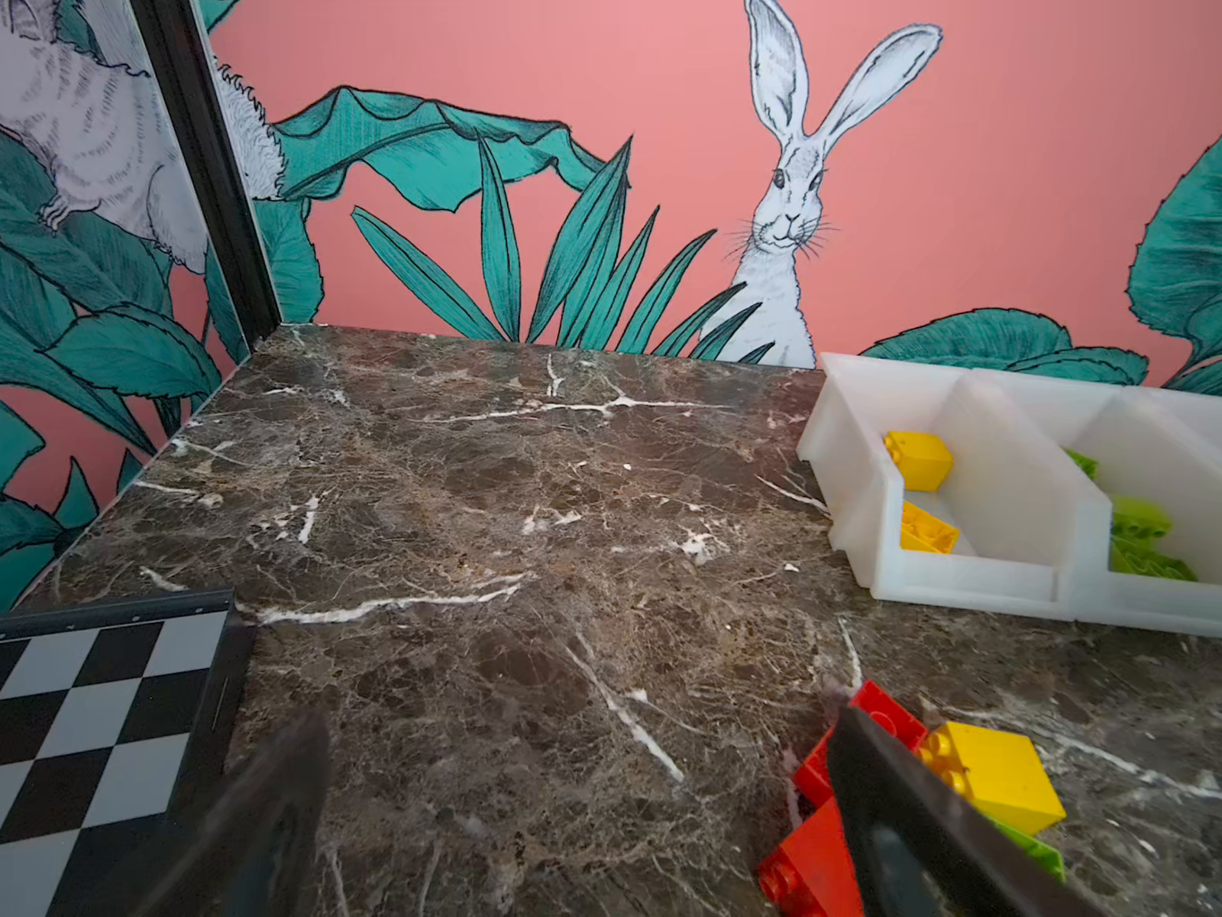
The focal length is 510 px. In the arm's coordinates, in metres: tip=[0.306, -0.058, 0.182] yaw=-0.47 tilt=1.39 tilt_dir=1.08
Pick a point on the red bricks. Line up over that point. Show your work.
Red bricks: pixel (817, 858)
Going straight down, the gripper lands: below the picture
Gap right in the picture ≈ 0.109 m
Gap up in the picture ≈ 0.023 m
Picture right, in the arm's axes = (cos(yaw), sin(yaw)) = (cos(-0.47), sin(-0.47)) = (0.892, -0.453)
Picture up, in the arm's axes = (-sin(yaw), cos(yaw)) = (0.453, 0.892)
Move = gap right × picture right + gap up × picture up = 0.109 × (0.892, -0.453) + 0.023 × (0.453, 0.892) = (0.108, -0.029) m
Goal = tip + move = (0.306, -0.058) + (0.108, -0.029) = (0.414, -0.087) m
Length of the move = √(0.108² + (-0.029)²) = 0.112 m
Lined up before moving (within 0.02 m)? 0.112 ≥ 0.02, so no
